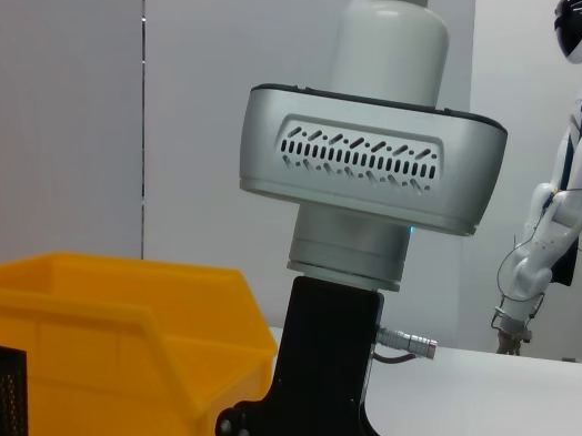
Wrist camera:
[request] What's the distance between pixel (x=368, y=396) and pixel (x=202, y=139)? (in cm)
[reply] 39.5 cm
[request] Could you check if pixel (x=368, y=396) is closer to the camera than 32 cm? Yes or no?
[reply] no
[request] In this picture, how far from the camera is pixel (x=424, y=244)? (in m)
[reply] 0.802 m
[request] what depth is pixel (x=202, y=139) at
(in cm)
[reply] 85.5 cm
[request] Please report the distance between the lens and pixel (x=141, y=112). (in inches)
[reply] 34.2 in
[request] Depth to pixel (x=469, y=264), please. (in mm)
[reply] 2211 mm
